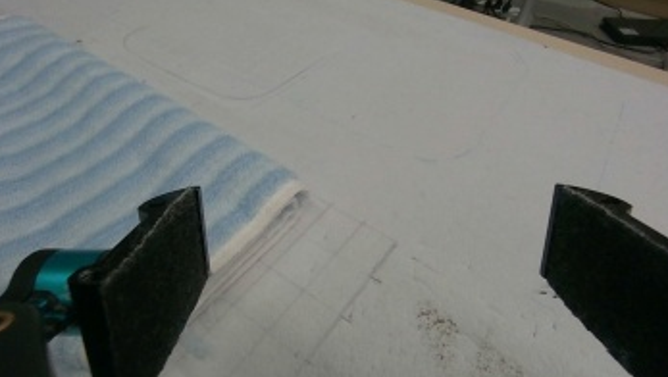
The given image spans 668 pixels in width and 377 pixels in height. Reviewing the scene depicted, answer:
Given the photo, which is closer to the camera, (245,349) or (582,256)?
(582,256)

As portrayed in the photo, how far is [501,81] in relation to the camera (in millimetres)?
313

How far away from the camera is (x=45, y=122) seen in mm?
237

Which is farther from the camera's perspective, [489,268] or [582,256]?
[489,268]

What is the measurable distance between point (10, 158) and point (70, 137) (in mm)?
30

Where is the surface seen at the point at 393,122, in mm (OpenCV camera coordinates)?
(38, -43, 271)

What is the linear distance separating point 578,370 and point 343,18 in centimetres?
31.9

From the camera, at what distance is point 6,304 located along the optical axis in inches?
2.38

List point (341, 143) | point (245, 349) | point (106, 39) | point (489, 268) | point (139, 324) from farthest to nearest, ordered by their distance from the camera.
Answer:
point (106, 39) > point (341, 143) > point (489, 268) > point (245, 349) > point (139, 324)

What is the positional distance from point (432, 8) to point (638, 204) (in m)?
0.262

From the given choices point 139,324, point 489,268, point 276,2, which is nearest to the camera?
point 139,324

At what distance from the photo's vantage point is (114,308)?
0.208ft

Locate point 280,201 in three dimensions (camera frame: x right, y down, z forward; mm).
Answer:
(-26, 6, 203)

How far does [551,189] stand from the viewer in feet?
0.772

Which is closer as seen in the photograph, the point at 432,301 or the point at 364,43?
the point at 432,301

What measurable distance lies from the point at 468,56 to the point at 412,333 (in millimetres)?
246

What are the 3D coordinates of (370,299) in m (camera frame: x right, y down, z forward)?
(0.016, 0.048, 0.182)

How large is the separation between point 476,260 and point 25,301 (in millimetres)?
178

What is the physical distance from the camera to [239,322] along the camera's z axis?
0.171 metres

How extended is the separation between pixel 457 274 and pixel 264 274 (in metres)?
0.088

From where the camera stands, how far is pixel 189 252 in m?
0.092

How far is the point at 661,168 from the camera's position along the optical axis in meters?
0.254

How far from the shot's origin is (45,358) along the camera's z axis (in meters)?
0.050
